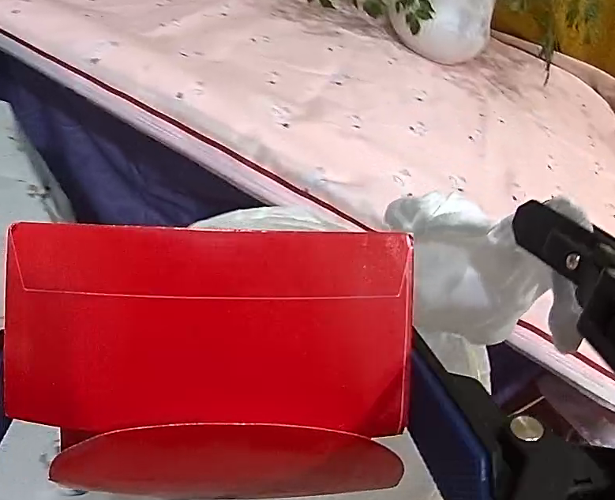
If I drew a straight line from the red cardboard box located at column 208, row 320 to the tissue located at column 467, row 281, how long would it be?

Around 118 mm

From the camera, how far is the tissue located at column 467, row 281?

Around 181 mm

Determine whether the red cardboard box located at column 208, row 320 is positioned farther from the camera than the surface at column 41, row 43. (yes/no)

No

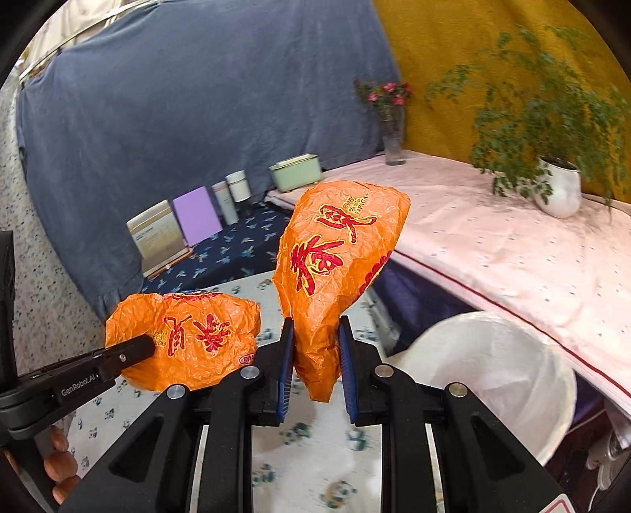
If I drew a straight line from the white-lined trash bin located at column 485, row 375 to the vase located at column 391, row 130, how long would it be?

Around 1006 mm

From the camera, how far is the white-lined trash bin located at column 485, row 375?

Around 316 mm

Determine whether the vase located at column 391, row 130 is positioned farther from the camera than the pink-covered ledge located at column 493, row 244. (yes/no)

Yes

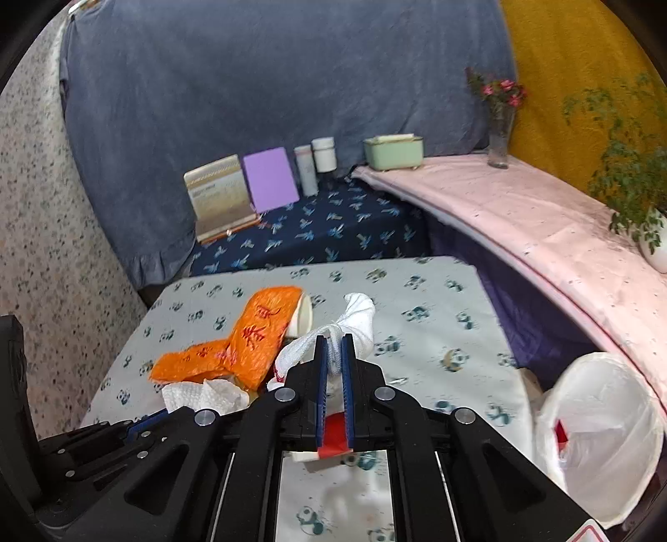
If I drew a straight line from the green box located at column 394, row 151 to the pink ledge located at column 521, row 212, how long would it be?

Around 459 mm

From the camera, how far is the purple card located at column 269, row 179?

Around 856 mm

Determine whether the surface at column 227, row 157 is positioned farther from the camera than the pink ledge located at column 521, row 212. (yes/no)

Yes

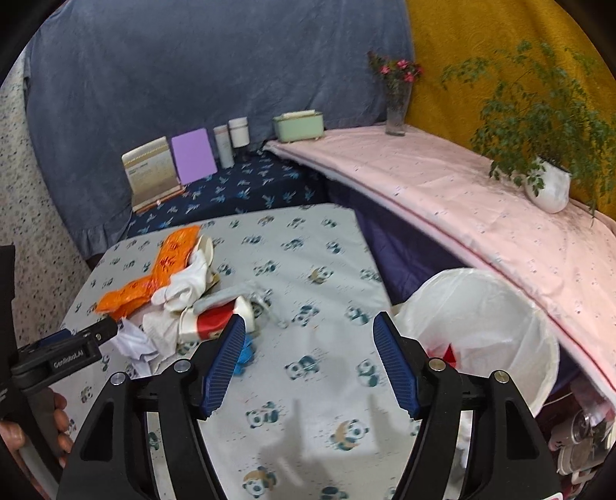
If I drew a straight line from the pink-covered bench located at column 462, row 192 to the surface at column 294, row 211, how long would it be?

Around 408 mm

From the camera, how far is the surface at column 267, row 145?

Around 965 mm

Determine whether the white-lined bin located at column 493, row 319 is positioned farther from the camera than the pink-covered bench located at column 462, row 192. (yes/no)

No

